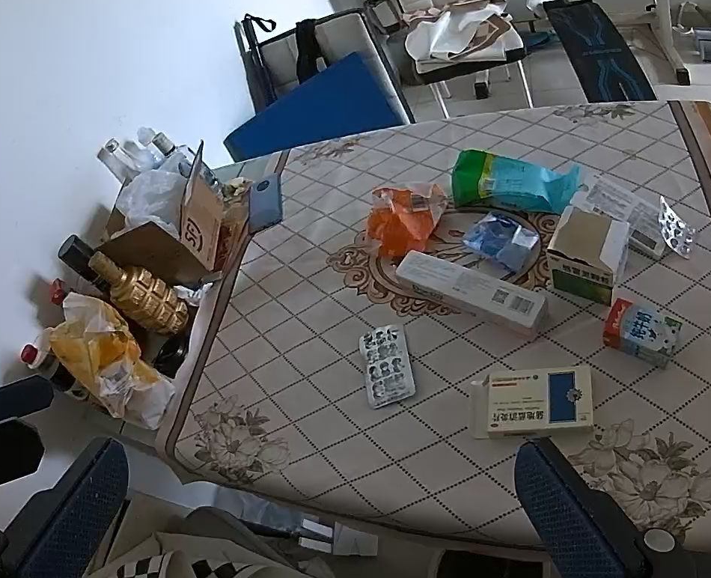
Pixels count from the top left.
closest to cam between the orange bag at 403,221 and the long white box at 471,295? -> The long white box.
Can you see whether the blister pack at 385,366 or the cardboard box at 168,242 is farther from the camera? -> The cardboard box.
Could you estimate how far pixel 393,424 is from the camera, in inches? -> Approx. 10.6 in.
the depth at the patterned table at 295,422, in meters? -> Approx. 0.294 m.
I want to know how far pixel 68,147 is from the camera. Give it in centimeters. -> Approx. 42.0 cm.
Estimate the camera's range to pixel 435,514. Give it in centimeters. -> Approx. 23.0 cm.
